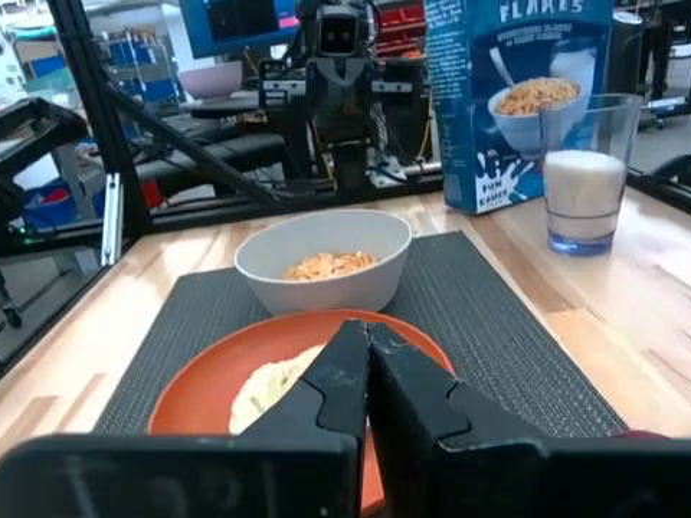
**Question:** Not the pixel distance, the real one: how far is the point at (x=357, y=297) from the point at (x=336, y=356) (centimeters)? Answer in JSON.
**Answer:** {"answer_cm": 32.0}

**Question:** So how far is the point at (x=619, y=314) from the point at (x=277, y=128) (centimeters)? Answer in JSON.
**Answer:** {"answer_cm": 93.1}

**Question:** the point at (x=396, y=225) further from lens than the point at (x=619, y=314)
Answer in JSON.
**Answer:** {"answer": true}

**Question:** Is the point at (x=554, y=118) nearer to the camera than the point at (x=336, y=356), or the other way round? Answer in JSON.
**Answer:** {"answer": "point at (x=336, y=356)"}

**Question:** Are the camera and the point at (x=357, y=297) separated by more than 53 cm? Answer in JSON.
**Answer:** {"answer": false}

